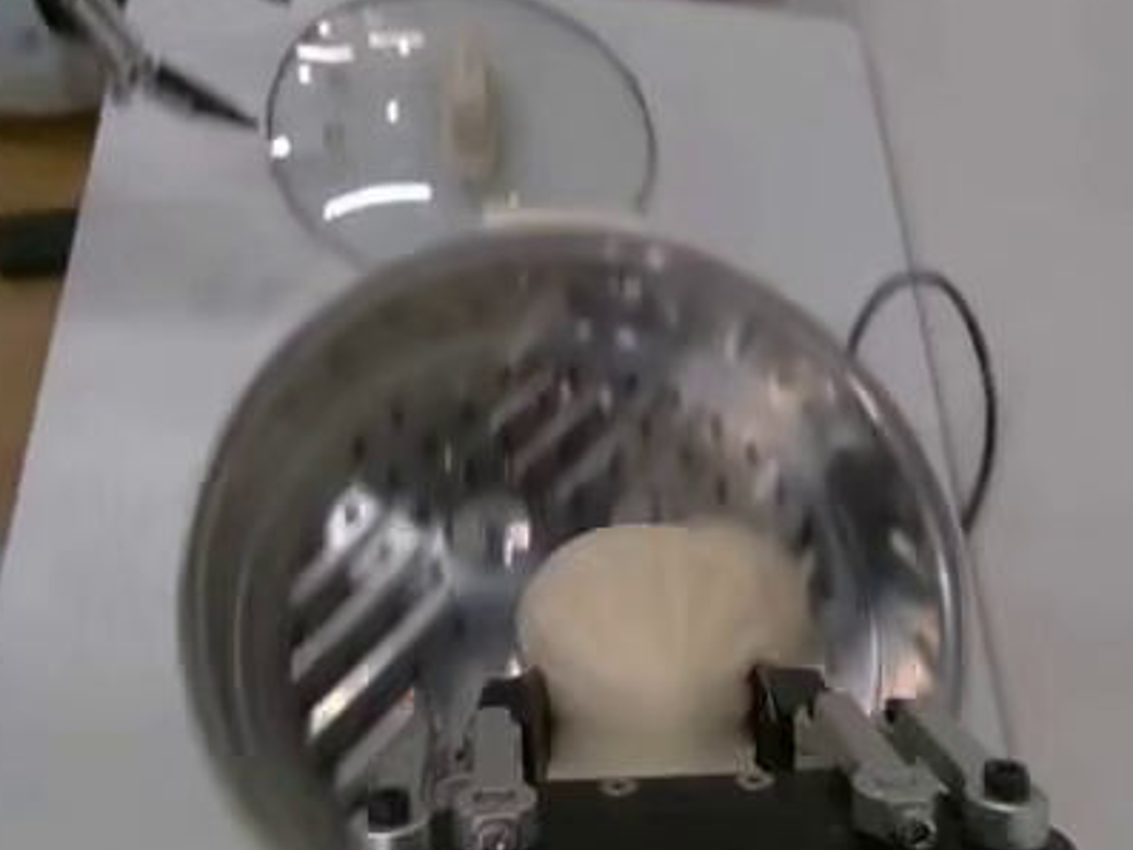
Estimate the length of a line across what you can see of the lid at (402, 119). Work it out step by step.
Physical size ≈ 27.7 cm
Endpoints: (268, 147), (629, 74)
Size in pixels = √((629 - 268)² + (147 - 74)²) = 368 px
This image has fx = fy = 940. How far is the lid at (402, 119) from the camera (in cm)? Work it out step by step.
Depth = focal length · physical size / size in pixels = 940 · 27.7 / 368 = 70.8 cm
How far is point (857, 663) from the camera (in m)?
0.399
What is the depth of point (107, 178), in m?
0.638
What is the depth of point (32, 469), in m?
0.551
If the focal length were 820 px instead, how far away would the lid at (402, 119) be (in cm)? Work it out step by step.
Depth = focal length · physical size / size in pixels = 820 · 27.7 / 368 = 61.7 cm
